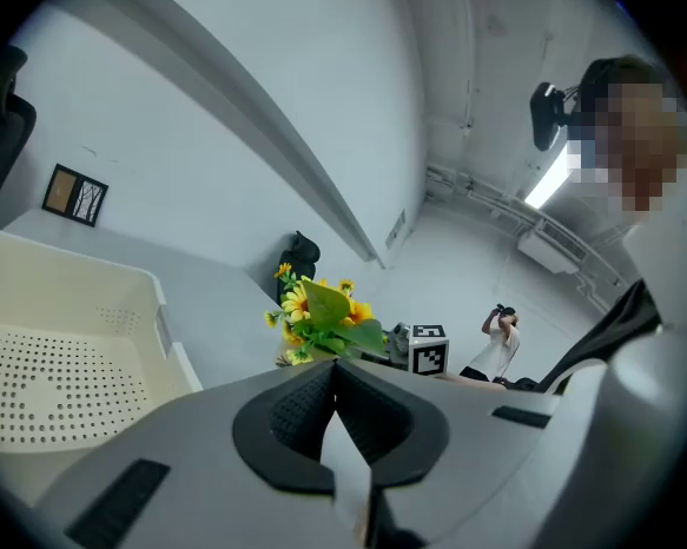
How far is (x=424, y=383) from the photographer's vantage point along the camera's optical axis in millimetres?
71

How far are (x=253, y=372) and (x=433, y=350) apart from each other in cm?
37.3

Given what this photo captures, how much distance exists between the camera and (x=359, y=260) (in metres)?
2.238

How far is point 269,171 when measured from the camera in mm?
792

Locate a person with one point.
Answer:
(501, 339)

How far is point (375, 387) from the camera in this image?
0.235 ft

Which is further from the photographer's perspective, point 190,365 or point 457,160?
point 457,160

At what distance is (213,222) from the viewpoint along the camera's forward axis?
27.14 inches

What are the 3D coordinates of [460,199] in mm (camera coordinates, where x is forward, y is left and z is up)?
(2680, -2031, 1300)

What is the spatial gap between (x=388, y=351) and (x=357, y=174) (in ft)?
3.955

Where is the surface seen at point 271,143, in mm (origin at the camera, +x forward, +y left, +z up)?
(712, 341, 641)

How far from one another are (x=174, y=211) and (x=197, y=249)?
8.07 inches

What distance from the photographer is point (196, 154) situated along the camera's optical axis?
0.486 metres

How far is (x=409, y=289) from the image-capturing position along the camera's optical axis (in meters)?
2.869

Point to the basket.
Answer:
(136, 292)

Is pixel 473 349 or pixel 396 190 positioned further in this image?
pixel 473 349

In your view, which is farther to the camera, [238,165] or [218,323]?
[238,165]

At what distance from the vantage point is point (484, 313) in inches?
94.00

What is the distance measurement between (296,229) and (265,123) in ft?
2.153
